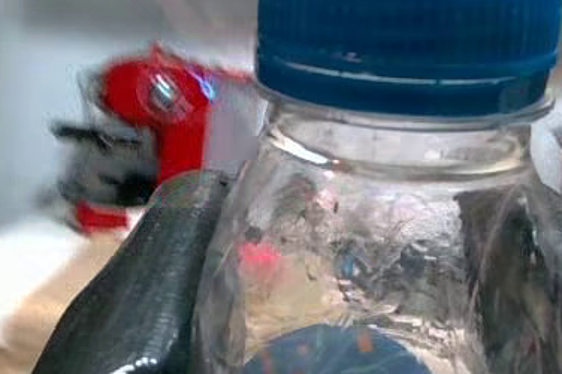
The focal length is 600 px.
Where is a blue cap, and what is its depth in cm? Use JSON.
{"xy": [410, 32], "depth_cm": 6.0}
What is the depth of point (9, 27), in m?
1.084
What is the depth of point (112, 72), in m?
0.888
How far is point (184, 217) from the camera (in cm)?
7.5
